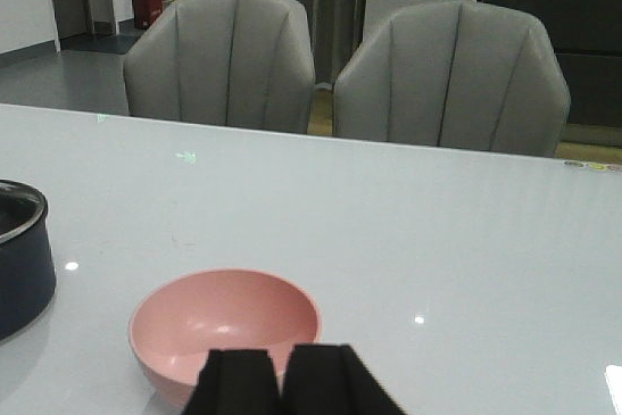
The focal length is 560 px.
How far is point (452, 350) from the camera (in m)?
0.452
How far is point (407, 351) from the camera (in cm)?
45.0
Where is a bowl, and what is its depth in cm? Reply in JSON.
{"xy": [231, 308], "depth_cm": 45.2}
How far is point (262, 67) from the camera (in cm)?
130.0
